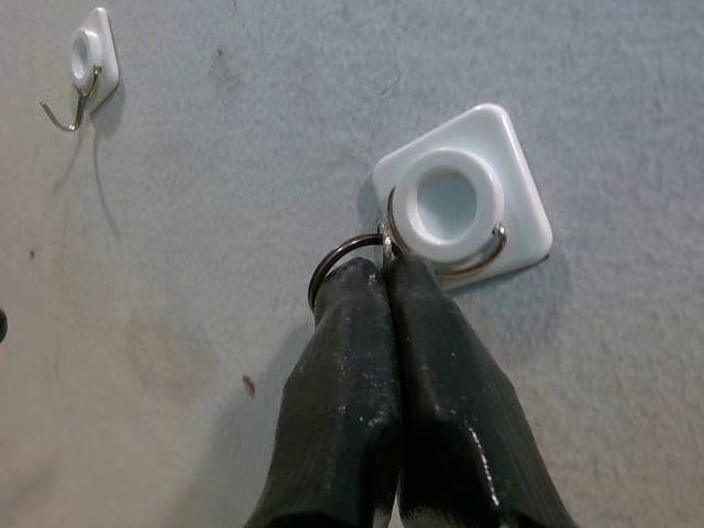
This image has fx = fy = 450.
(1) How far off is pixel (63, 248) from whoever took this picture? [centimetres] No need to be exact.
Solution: Pixel (63, 248) sits about 29 cm away.
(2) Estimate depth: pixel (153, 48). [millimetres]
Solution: 207 mm.
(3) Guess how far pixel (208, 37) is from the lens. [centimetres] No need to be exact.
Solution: Pixel (208, 37) sits about 18 cm away.
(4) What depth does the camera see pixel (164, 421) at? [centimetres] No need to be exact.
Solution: About 24 cm from the camera.
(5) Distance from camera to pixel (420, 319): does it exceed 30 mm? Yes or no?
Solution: Yes.
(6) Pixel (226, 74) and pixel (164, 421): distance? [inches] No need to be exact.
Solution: They're about 7 in apart.
